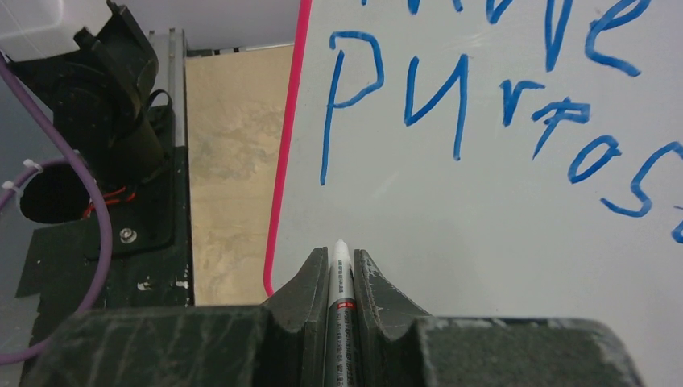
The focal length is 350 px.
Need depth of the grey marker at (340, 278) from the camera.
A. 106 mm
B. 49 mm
A
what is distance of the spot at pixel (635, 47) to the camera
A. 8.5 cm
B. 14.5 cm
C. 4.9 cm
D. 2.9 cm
B
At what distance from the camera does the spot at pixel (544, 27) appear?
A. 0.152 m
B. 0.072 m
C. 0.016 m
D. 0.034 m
A
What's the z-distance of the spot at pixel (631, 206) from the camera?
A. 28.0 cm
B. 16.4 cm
B
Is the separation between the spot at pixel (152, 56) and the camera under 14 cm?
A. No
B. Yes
A
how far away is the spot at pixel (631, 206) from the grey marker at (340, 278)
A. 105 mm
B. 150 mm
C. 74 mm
B
